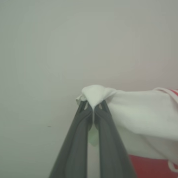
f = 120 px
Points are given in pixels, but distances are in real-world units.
measured distance the spot at pixel column 11, row 40 to the spot at pixel column 92, row 6 - 17 cm
depth of the spot at pixel column 74, row 60 - 26 cm
lens-to-spot at pixel column 92, row 6 distance - 23 cm
the spot at pixel column 46, row 54 distance to camera - 25 cm
the spot at pixel column 11, row 40 distance from lens - 24 cm
